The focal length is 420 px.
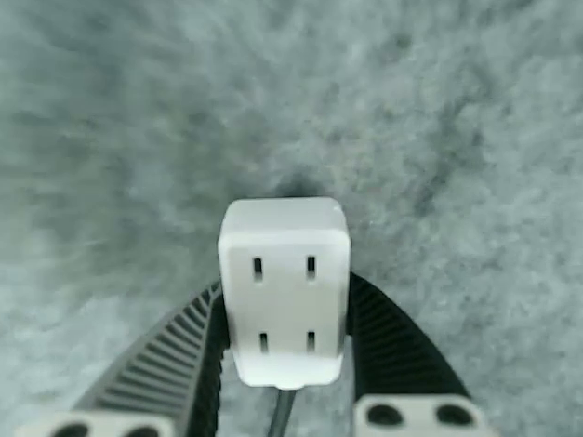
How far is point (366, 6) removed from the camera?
4.25 inches

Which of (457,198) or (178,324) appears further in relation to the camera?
(457,198)

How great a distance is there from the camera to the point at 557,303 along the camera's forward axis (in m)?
0.133

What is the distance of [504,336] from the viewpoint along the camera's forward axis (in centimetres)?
13.8

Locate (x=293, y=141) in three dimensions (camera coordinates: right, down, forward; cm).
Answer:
(0.1, -2.2, 12.0)

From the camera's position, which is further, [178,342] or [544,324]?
[544,324]

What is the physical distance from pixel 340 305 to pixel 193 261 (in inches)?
2.07

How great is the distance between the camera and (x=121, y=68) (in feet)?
0.380

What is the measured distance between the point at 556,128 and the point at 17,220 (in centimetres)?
16.1

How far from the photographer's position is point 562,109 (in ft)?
0.370

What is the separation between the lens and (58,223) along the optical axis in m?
0.131

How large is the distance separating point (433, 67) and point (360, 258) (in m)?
0.058

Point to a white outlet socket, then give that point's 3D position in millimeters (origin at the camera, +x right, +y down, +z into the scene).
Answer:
[284, 283], at (-2, 16, 101)

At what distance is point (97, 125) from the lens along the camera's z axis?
0.396 feet

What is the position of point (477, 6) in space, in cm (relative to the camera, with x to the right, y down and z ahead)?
(4.7, -5.3, 10.6)

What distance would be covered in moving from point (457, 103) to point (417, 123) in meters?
0.011

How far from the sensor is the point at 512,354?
0.140 m
